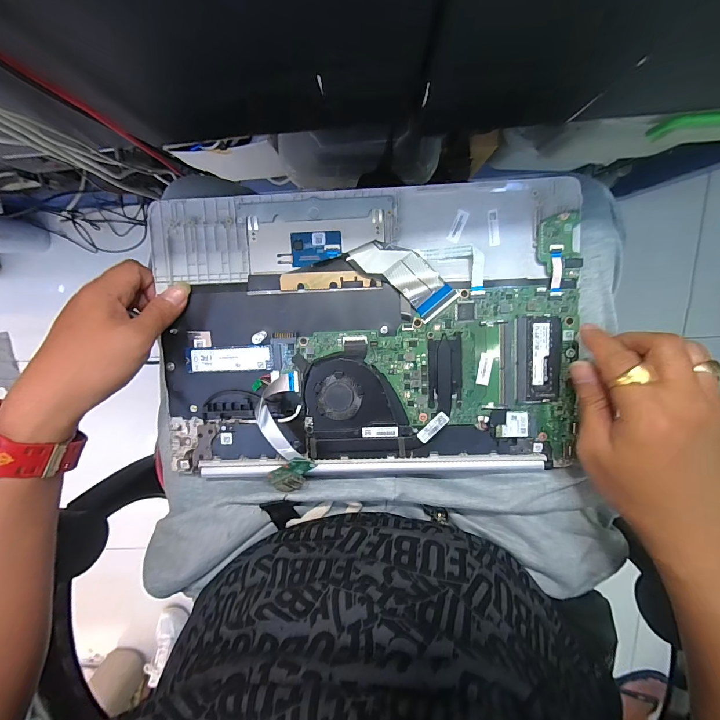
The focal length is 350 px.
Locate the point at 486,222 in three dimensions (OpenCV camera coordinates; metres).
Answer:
(0.103, -0.112, 0.287)

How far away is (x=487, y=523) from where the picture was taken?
1.048 feet

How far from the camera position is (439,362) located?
29.5cm

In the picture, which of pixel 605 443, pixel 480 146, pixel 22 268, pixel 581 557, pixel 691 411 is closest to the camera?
pixel 691 411

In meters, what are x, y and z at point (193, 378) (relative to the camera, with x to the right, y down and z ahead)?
(-0.146, 0.016, 0.309)

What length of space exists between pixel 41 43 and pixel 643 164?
838 mm

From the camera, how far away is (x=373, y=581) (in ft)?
0.831

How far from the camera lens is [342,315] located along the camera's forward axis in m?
0.303

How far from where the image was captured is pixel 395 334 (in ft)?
0.975

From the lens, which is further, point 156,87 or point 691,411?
point 156,87

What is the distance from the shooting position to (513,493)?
301mm

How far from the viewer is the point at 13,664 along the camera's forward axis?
0.789 ft

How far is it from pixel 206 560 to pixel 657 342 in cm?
39.7

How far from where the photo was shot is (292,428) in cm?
30.9

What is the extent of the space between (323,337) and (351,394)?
0.054m

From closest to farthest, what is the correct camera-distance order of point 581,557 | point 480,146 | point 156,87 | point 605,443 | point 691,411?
point 691,411
point 605,443
point 156,87
point 581,557
point 480,146

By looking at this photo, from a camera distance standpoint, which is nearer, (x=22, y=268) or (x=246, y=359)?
(x=246, y=359)

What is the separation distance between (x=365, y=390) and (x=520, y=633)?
20.7 cm

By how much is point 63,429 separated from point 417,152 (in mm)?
529

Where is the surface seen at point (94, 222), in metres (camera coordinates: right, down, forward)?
(-0.648, -0.335, 0.863)

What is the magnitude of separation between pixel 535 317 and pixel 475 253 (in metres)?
0.072

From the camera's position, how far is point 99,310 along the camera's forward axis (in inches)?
10.10

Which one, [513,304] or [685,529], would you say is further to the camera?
[513,304]
